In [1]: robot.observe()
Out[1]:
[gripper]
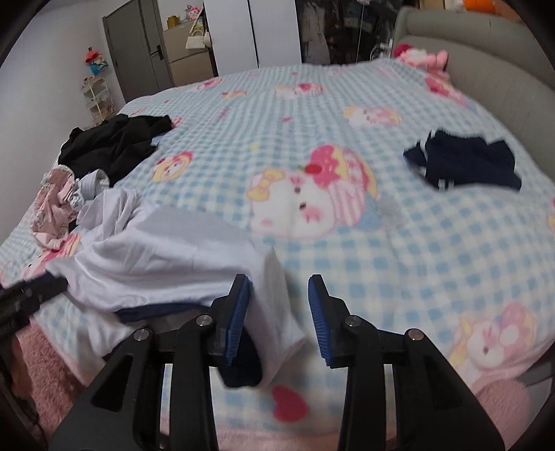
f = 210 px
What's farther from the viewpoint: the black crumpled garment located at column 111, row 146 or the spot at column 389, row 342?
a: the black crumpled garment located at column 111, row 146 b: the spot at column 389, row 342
a
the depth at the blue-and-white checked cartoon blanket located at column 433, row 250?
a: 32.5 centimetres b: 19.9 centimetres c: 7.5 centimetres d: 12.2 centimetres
b
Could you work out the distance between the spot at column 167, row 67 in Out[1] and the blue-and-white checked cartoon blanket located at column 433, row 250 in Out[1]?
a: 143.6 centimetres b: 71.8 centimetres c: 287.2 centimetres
c
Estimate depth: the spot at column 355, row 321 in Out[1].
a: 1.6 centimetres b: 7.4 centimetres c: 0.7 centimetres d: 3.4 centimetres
b
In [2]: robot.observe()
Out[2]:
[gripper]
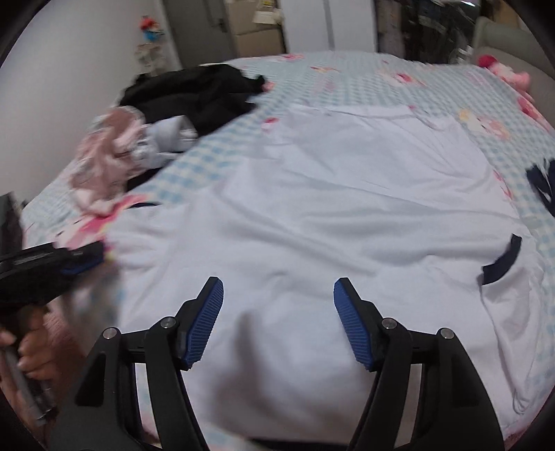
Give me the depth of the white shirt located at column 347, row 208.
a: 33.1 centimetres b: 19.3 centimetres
b
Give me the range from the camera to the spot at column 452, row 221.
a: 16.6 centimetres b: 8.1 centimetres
a
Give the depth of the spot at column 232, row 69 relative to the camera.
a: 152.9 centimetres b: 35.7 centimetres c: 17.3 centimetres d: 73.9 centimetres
b
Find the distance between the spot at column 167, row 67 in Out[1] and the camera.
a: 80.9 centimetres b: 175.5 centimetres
b
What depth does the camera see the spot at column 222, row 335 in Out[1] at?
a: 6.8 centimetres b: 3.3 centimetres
a
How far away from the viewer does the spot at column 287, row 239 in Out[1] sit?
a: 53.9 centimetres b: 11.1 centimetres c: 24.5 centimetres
c
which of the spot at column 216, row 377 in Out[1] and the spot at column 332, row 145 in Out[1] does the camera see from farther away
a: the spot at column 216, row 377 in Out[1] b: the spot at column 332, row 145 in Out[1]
b
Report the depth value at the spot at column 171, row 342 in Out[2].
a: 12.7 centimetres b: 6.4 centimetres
b
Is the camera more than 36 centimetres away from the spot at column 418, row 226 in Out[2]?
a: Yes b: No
b
